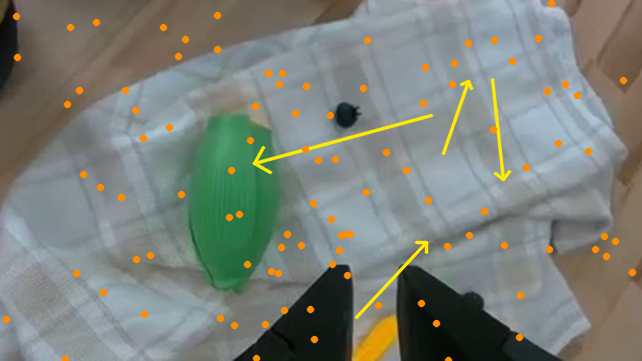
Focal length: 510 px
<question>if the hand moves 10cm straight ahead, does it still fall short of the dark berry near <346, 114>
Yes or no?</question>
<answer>Yes.</answer>
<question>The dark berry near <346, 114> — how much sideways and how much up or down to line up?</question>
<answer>0.5cm to the left, 0.1cm up.</answer>
